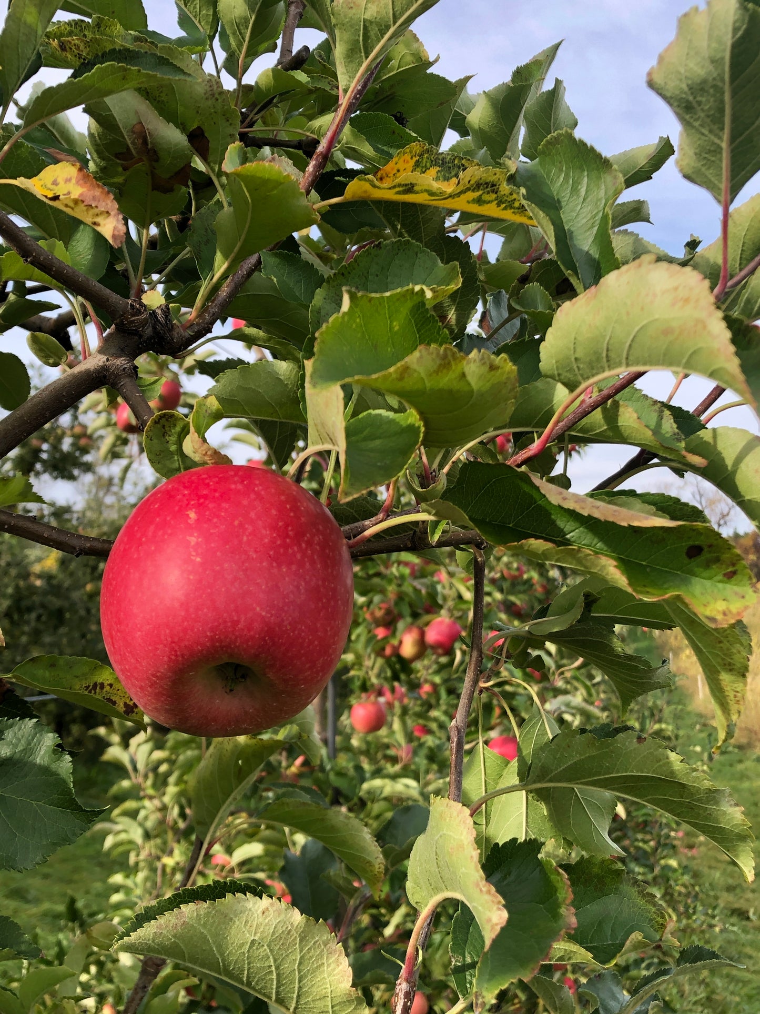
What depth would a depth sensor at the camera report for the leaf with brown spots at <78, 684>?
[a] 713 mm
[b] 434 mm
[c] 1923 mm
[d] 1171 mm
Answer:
[b]
